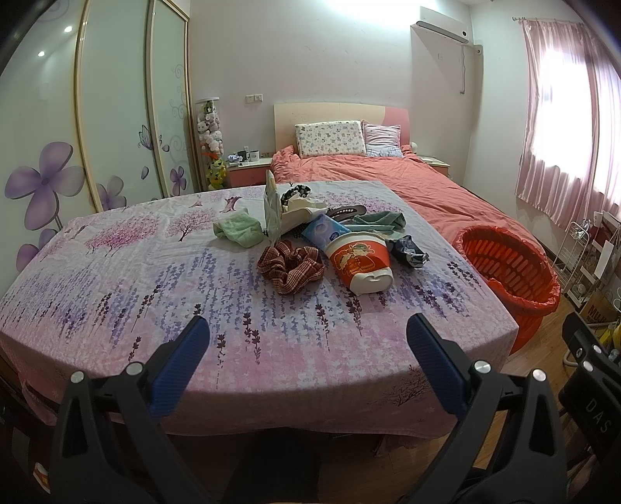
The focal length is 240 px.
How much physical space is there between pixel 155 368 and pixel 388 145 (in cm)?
256.4

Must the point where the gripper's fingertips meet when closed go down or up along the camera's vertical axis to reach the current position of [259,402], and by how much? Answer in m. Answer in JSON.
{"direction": "down", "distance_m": 0.106}

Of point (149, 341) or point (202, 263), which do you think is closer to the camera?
point (149, 341)

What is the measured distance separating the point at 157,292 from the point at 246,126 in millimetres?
2333

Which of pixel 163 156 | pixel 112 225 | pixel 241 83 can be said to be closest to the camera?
pixel 112 225

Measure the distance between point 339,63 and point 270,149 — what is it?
1.219m

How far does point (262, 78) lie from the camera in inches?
74.09

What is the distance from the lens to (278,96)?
2.016 metres

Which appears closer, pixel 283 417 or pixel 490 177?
pixel 283 417

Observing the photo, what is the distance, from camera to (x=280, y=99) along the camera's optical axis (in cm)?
203.3

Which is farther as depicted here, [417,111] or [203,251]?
[417,111]

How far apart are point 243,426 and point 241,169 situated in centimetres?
216.1

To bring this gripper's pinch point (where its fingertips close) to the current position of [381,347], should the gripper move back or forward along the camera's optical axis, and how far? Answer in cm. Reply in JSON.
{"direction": "forward", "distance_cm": 9.9}

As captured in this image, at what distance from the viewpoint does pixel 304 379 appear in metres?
0.202

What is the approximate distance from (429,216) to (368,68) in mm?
1981

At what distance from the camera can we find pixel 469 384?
59 mm

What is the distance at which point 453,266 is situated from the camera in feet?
1.096

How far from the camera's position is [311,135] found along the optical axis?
6.751 feet

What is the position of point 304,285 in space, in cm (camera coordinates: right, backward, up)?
(-0.7, -31.4, -4.1)

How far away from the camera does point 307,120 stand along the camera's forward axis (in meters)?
2.112

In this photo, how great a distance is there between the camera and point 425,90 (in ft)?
6.823

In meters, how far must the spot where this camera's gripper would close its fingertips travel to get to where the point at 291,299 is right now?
0.165

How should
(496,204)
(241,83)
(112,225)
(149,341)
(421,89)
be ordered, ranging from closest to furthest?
(149,341)
(112,225)
(241,83)
(421,89)
(496,204)

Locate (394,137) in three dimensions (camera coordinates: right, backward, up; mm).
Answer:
(894, -2210, 1237)

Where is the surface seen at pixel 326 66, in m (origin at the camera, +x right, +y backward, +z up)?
(0.166, -1.882, 1.915)

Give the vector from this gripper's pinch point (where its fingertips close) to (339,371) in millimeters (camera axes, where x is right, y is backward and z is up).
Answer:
(28, -78, -78)

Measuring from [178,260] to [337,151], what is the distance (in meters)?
2.053
